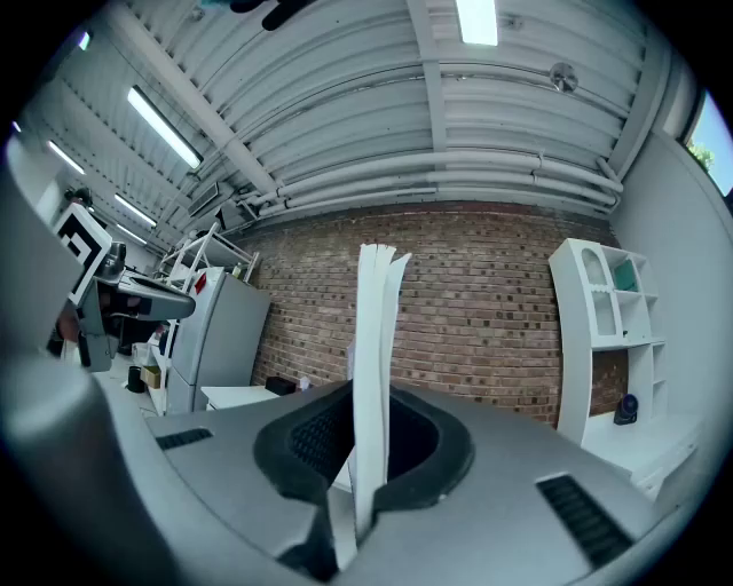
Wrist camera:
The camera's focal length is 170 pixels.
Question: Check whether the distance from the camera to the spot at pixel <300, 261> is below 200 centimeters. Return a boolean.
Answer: true

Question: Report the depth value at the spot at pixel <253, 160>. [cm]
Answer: approximately 146.8 centimeters

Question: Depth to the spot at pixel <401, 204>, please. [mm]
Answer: approximately 1513 millimeters

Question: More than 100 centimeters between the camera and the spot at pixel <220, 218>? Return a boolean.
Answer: true

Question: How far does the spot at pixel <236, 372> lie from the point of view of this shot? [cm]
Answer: approximately 112.6 centimeters

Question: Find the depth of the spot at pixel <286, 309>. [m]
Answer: approximately 1.455 meters

